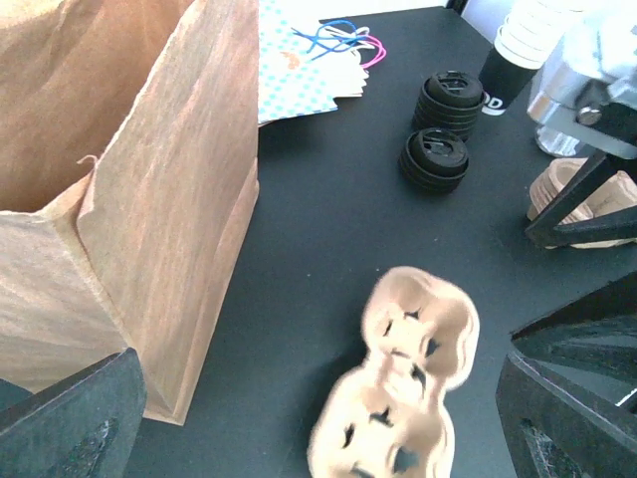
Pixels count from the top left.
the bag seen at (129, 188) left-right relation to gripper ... Left
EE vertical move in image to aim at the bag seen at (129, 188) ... Up
